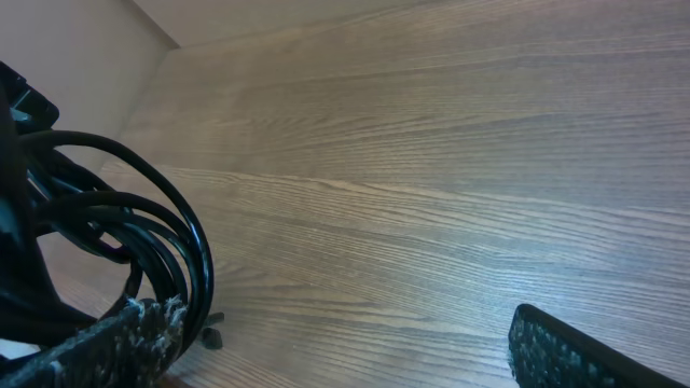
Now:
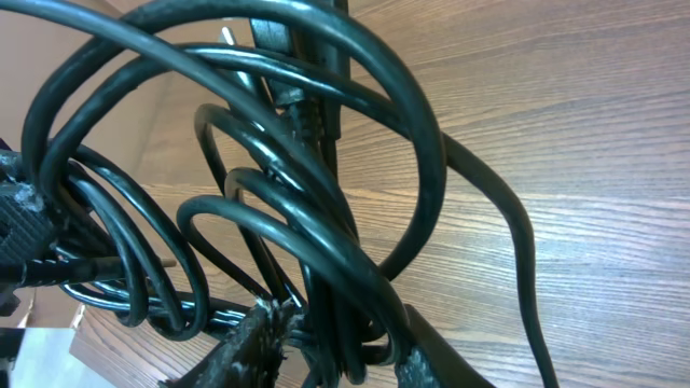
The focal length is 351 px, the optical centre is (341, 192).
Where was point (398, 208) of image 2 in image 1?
[377, 201]
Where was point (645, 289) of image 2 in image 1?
[600, 288]
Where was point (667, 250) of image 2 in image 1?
[622, 254]
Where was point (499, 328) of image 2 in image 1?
[464, 319]
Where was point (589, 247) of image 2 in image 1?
[553, 247]
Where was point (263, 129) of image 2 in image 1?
moved
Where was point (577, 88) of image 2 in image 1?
[553, 104]
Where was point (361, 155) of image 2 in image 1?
[345, 149]
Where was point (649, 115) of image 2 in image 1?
[614, 133]
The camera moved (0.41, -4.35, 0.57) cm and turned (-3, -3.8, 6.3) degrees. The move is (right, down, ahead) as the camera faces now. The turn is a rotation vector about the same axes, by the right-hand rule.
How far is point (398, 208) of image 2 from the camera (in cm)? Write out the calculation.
In image 1: (377, 201)
Lens distortion: small
Without the rotation = (377, 201) rotated by (3, 3.8, -6.3) degrees = (400, 177)
Disparity in y = 177 - 208 = -31 px
Pixels from centre = 177 - 192 = -15 px
Depth = (focal length · move down - pixels from centre · move ahead) / disparity = (351 · (-4.35) - (-15) · 0.57) / (-31) = (-1526.85 - (-8.55)) / (-31) = -1518.3 / (-31) = 49.0 cm
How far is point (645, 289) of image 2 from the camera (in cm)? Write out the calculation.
In image 1: (600, 288)
Lens distortion: small
Without the rotation = (600, 288) rotated by (3, 3.8, -6.3) degrees = (643, 242)
Disparity in y = 242 - 289 = -47 px
Pixels from centre = 242 - 192 = 50 px
Depth = (focal length · move down - pixels from centre · move ahead) / disparity = (351 · (-4.35) - 50 · 0.57) / (-47) = (-1526.85 - 28.5) / (-47) = -1555.35 / (-47) = 33.1 cm
